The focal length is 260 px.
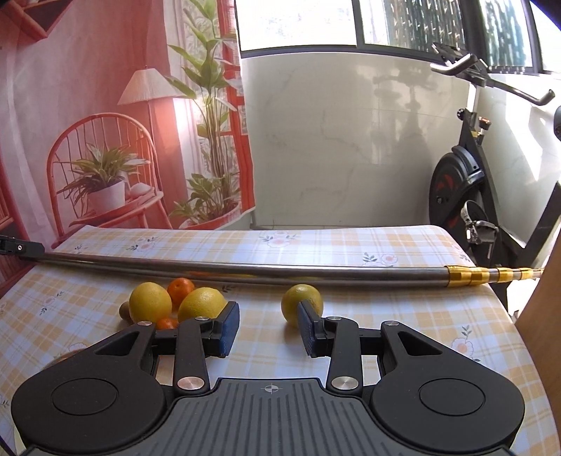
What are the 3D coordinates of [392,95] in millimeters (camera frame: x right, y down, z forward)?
(632, -768, 1070)

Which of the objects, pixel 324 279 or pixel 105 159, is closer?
pixel 324 279

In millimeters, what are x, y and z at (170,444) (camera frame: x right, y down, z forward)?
(-19, 39, 37)

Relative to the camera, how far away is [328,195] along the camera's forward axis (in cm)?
140.5

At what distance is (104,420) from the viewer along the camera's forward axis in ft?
0.13

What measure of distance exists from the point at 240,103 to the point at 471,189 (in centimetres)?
105.1

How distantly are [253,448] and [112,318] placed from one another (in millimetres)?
359

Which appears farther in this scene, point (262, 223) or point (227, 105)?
point (262, 223)

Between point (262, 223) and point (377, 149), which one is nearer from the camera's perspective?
point (377, 149)

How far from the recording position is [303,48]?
3.501 ft

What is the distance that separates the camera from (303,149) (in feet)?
4.26

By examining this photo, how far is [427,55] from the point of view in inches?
35.96

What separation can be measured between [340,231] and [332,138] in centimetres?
95.3

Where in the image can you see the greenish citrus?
(298, 304)

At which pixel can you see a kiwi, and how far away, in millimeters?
[125,313], 302 millimeters

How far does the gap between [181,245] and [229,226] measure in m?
0.77

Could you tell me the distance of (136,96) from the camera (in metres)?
0.71

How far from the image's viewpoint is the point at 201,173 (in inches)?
40.91

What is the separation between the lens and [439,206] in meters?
1.03
